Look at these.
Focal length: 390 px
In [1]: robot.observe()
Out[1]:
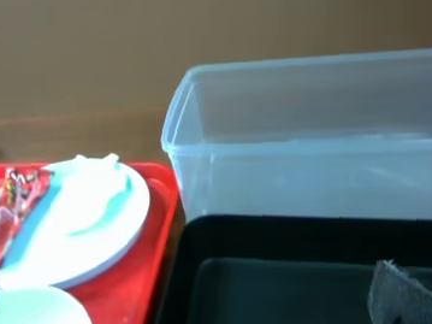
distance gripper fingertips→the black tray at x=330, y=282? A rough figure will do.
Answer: Roughly 24 cm.
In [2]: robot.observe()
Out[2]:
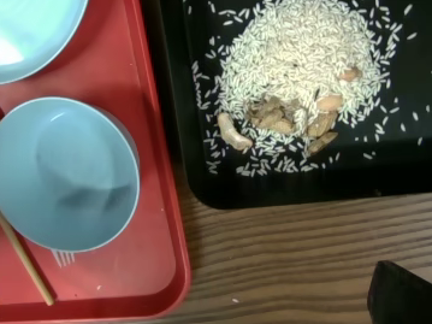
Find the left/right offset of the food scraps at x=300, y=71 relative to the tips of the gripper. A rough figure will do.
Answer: 8 cm right.
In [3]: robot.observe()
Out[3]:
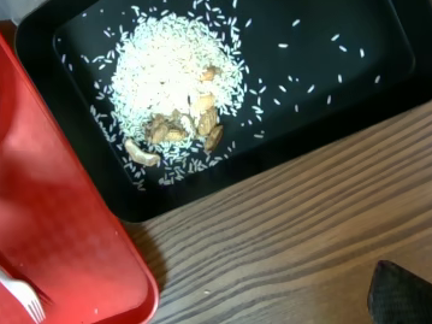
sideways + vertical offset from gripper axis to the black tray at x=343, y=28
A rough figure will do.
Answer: 12 cm right and 2 cm up.
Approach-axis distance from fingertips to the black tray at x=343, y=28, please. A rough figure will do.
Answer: Roughly 22 cm.
